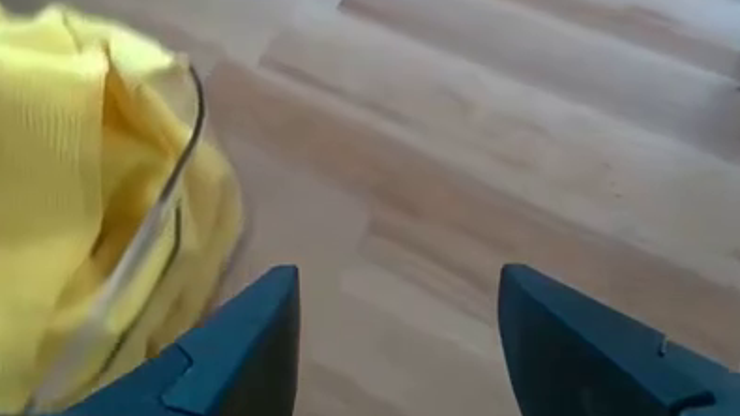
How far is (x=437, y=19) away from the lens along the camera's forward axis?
0.33 meters

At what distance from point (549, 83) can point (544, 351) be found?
0.25m

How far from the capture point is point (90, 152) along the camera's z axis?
0.593ft

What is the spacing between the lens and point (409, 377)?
0.27 metres

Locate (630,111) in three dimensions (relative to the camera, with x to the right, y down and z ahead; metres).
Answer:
(0.128, -0.048, 0.302)

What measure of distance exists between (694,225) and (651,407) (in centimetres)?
24.8

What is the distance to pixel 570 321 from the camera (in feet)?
0.27

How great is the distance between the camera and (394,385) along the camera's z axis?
26.9cm

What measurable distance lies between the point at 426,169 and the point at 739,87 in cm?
15.9

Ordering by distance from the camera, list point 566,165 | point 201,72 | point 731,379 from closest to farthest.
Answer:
1. point 731,379
2. point 566,165
3. point 201,72

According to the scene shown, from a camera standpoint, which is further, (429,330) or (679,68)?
(679,68)

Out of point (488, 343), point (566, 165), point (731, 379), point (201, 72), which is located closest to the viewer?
point (731, 379)

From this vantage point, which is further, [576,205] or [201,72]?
[201,72]

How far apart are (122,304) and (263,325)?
133 mm

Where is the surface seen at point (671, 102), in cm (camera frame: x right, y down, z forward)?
(14.9, -5.2, 30.1)

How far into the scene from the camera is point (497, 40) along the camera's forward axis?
1.055 feet

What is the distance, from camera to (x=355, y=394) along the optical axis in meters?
0.27

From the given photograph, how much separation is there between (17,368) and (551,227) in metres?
0.22

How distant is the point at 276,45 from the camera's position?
1.094 ft

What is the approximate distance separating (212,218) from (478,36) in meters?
0.17

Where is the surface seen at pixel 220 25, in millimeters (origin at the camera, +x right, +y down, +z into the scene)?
(-86, -105, 342)

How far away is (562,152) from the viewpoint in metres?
0.30
